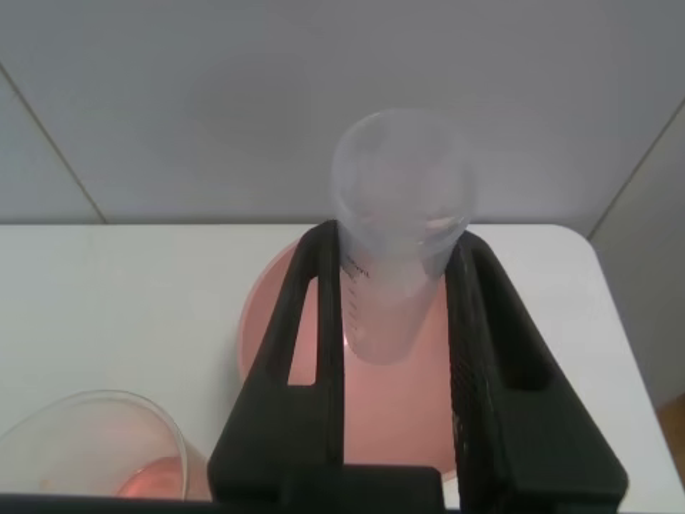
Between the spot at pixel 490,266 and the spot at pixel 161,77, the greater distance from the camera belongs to the spot at pixel 161,77.
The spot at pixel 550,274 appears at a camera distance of 33.9 cm.
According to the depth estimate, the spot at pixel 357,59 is 25.6 cm from the camera.
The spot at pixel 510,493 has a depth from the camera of 6.3 cm.
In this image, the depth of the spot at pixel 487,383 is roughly 7.9 cm.
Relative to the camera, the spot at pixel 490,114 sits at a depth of 28.6 cm.
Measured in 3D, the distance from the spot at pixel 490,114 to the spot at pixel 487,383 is 24.5 cm.
